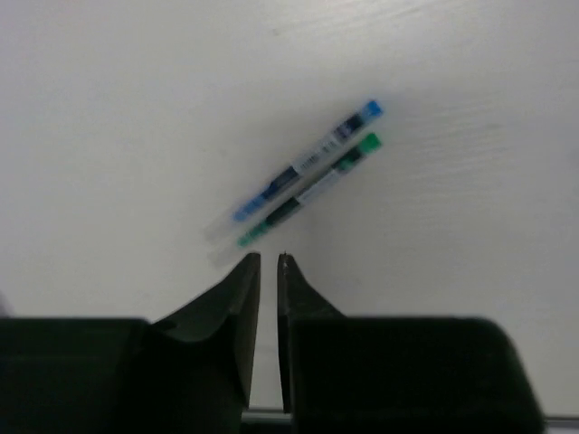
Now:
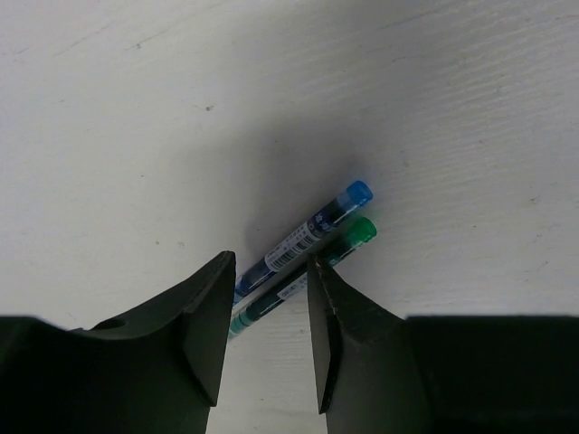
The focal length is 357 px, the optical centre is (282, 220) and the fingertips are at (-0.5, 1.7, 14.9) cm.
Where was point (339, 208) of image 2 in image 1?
[358, 119]
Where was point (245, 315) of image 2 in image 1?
[265, 222]
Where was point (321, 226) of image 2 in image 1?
[343, 133]
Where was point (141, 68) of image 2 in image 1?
out of view
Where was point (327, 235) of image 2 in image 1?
[346, 143]
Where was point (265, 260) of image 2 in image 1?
[294, 165]
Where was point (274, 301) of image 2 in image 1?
[293, 208]
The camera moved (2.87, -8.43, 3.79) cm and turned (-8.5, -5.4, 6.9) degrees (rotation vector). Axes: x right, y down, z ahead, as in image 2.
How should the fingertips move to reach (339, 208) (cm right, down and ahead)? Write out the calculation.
In image 1: (358, 119)
Lens distortion: small
Without the rotation = (358, 119) rotated by (8.5, 5.4, -6.9) degrees = (382, 44)
Disparity in y = 44 − 208 = -164 px
Pixels from centre = 44 − 220 = -176 px
Depth = (focal length × move down − pixels from centre × move ahead) / disparity = (357 × (-8.43) − (-176) × 3.79) / (-164) = (-3009.51 − (-667.04)) / (-164) = -2342.47 / (-164) = 14.3 cm
Right of the camera = (x − centre x) × depth / focal length = (339 − 282) × 14.3 / 357 = 2.3 cm
Down from the camera = (y − centre y) × depth / focal length = (208 − 220) × 14.3 / 357 = -0.5 cm
Offset = (right, down, depth) − fingertips = (2.3, -0.5, 14.3) − (-0.5, 1.7, 14.9) = (2.8, -2.2, -0.6) cm
Would the fingertips close on that exact spot? no
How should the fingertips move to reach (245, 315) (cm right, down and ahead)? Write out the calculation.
In image 1: (265, 222)
Lens distortion: small
Without the rotation = (265, 222) rotated by (8.5, 5.4, -6.9) degrees = (296, 169)
Disparity in y = 169 − 315 = -146 px
Pixels from centre = 169 − 220 = -51 px
Depth = (focal length × move down − pixels from centre × move ahead) / disparity = (357 × (-8.43) − (-51) × 3.79) / (-146) = (-3009.51 − (-193.29)) / (-146) = -2816.22 / (-146) = 19.3 cm
Right of the camera = (x − centre x) × depth / focal length = (245 − 282) × 19.3 / 357 = -2.0 cm
Down from the camera = (y − centre y) × depth / focal length = (315 − 220) × 19.3 / 357 = 5.1 cm
Offset = (right, down, depth) − fingertips = (-2.0, 5.1, 19.3) − (-0.5, 1.7, 14.9) = (-1.5, 3.4, 4.4) cm
Would the fingertips close on that exact spot? no
